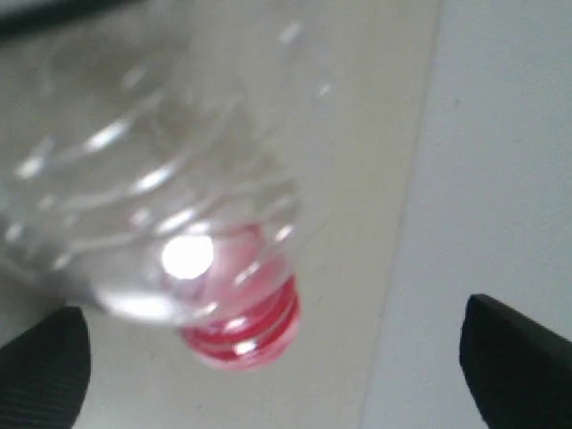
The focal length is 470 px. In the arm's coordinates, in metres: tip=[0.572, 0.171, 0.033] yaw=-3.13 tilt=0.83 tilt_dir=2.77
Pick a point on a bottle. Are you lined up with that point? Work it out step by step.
Bottle: at (137, 193)
Going straight down, the gripper lands at: (186, 262)
Error right in the image ≈ -0.012 m
Error up in the image ≈ 0.030 m
Image right, in the arm's axes = (cos(yaw), sin(yaw)) = (cos(-3.13), sin(-3.13)) = (-1.000, -0.012)
Image up, in the arm's axes = (-sin(yaw), cos(yaw)) = (0.012, -1.000)
Move = error right * image right + error up * image up = -0.012 * (-1.000, -0.012) + 0.030 * (0.012, -1.000) = (0.012, -0.030) m
Goal = tip + move = (0.572, 0.171) + (0.012, -0.030) = (0.584, 0.141) m
Length of the move = sqrt(0.012^2 + (-0.030)^2) = 0.032 m
Lined up (within 0.02 m)? 0.032 >= 0.02, so no
